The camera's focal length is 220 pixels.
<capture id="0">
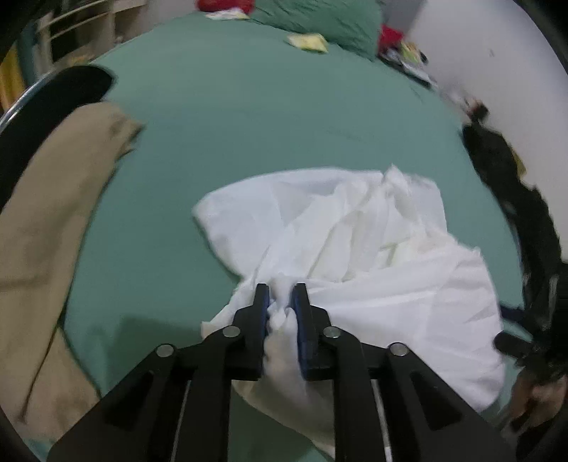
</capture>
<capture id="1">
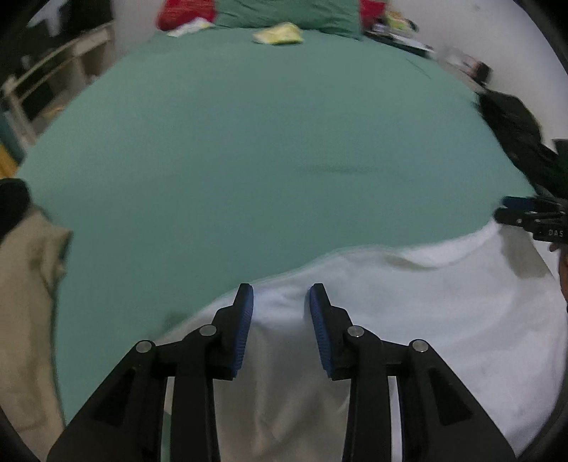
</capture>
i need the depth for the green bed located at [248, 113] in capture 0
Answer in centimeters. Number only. 24.7
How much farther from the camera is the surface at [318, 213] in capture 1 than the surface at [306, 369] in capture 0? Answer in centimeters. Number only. 10.3
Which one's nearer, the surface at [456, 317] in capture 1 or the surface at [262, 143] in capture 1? surface at [456, 317] in capture 1
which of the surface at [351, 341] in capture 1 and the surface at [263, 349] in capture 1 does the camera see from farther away surface at [263, 349] in capture 1
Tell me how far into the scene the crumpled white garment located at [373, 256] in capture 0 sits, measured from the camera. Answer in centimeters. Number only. 17.2
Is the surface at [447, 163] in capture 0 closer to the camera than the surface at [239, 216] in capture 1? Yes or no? No.
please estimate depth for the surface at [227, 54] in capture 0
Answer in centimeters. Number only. 35.0
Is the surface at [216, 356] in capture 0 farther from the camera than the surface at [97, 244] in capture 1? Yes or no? No.
